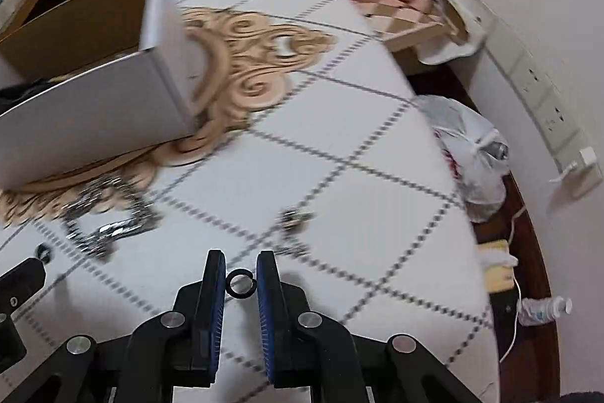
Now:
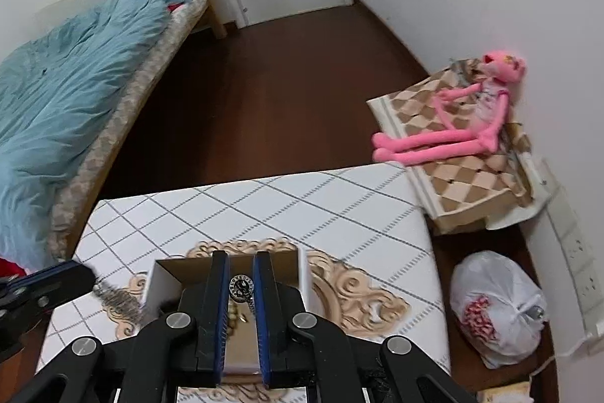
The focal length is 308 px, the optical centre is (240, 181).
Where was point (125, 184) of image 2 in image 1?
hidden
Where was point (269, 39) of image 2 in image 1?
out of view
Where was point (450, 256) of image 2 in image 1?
hidden
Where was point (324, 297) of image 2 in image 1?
[205, 44]
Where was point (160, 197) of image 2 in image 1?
hidden
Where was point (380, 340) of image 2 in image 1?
[300, 75]
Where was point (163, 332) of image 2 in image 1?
on the gripper
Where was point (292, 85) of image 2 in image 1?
out of view
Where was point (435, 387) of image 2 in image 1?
on the gripper
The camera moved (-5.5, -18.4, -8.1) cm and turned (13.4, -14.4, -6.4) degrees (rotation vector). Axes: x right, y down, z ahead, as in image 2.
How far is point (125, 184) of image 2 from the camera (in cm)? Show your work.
In image 1: hidden, so can't triangulate
Depth ~ 134.2 cm
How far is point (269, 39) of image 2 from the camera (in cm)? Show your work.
In image 1: out of view, so can't triangulate
Depth ~ 192.1 cm
